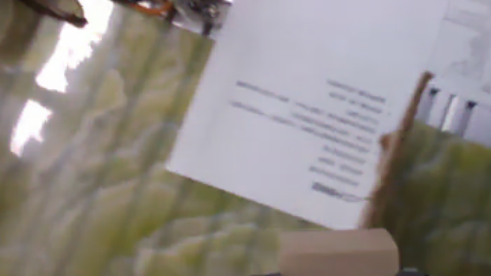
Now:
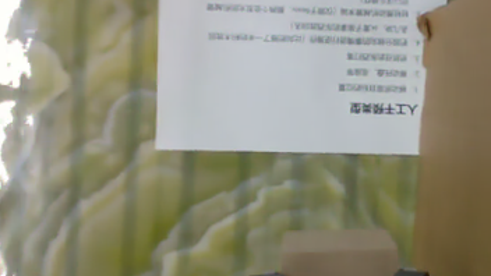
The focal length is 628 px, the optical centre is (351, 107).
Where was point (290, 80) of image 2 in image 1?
[277, 151]
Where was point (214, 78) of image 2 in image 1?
[224, 132]
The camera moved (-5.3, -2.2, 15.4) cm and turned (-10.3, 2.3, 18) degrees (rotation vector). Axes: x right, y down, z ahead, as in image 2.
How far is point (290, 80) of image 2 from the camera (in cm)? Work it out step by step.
In image 1: (277, 151)
Lens distortion: small
Corrected for the turn = (277, 151) rotated by (10.3, -2.3, -18) degrees = (251, 64)
Shift in x = 251 − 290 = -39 px
Pixels from centre = 251 − 351 = -100 px
Depth = (focal length × move right − pixels from centre × move ahead) / shift = (628 × (-5.3) − (-100) × 15.4) / (-39) = (-3328.4 − (-1540)) / (-39) = -1788.4 / (-39) = 45.9 cm
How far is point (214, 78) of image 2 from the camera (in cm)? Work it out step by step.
In image 1: (224, 132)
Lens distortion: small
Corrected for the turn = (224, 132) rotated by (10.3, -2.3, -18) degrees = (194, 63)
Shift in x = 194 − 214 = -20 px
Pixels from centre = 194 − 351 = -157 px
Depth = (focal length × move right − pixels from centre × move ahead) / shift = (628 × (-5.3) − (-157) × 15.4) / (-20) = (-3328.4 − (-2417.8)) / (-20) = -910.6 / (-20) = 45.5 cm
